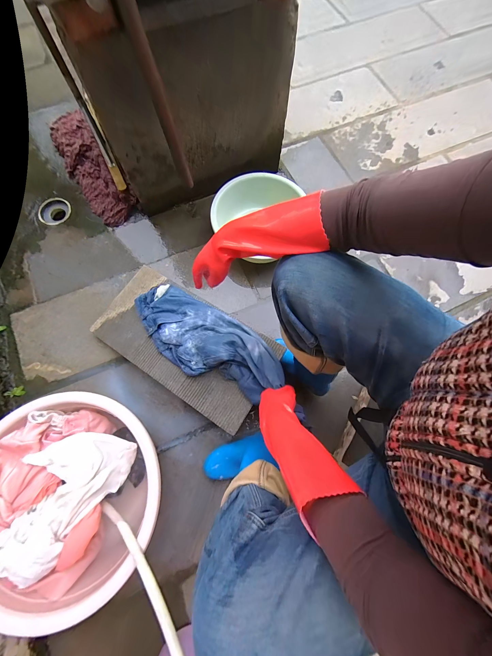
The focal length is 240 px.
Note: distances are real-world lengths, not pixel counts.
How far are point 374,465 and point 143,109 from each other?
100.1cm

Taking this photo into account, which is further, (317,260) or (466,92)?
(466,92)

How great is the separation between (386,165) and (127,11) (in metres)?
1.101

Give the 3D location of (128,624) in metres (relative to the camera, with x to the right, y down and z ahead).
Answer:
(-0.340, 0.864, 0.684)

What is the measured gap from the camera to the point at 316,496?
296 mm

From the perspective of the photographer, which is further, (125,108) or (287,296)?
(125,108)

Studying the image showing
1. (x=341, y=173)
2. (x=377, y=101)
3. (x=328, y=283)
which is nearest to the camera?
(x=328, y=283)

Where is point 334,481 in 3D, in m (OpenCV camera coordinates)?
(0.121, 0.209, 0.321)

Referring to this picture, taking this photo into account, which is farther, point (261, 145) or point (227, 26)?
point (261, 145)

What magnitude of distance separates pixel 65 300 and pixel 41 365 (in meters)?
0.235

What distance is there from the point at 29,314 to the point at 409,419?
110.6 cm

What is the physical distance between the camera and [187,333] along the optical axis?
0.707 m

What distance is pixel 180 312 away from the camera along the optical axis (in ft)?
2.472

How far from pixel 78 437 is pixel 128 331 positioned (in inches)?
12.88

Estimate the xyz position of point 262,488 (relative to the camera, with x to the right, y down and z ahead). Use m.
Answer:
(0.031, 0.306, 0.449)

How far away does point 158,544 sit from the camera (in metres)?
0.667

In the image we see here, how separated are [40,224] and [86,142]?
40.1 cm

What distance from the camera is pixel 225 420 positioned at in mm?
666

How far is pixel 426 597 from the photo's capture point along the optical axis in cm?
21.0

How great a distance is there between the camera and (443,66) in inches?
54.12

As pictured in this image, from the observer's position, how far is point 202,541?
66.7cm

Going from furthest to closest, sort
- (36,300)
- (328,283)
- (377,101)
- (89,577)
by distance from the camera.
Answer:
(377,101)
(36,300)
(89,577)
(328,283)

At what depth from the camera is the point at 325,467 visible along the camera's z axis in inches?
13.41
